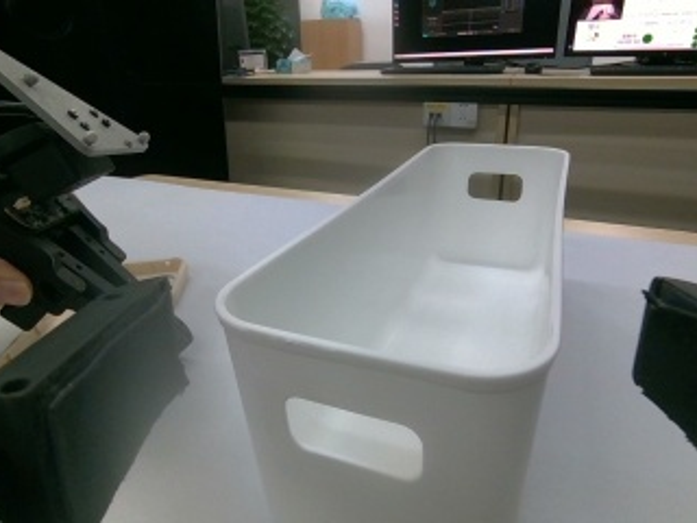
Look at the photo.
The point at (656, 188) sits 1.4 m from the camera.
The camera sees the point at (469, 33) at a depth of 1.7 m.
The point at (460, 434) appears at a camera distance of 0.1 m.
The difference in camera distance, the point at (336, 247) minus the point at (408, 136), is -1.4 m.
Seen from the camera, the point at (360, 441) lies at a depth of 0.2 m.
